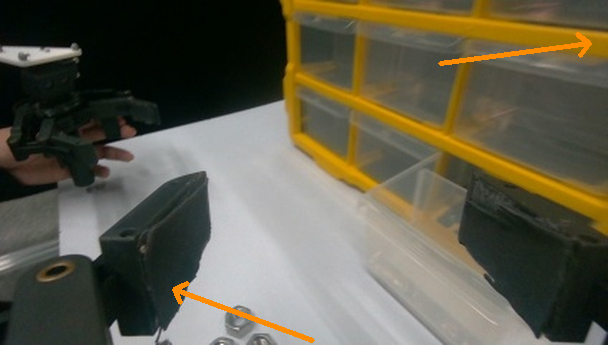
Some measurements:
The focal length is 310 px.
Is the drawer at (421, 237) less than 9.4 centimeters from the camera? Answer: no
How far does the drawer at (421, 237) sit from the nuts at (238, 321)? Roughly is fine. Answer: 17 centimeters
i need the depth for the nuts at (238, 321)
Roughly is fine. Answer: 26 centimeters
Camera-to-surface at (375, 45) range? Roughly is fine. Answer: 32 centimeters
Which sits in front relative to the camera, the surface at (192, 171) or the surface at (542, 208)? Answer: the surface at (542, 208)
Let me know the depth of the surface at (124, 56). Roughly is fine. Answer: 62 centimeters
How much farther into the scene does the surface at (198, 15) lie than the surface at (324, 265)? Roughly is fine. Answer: 36 centimeters
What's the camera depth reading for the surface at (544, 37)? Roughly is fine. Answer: 20 centimeters
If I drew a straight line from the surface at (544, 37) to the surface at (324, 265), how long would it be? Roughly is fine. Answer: 25 centimeters
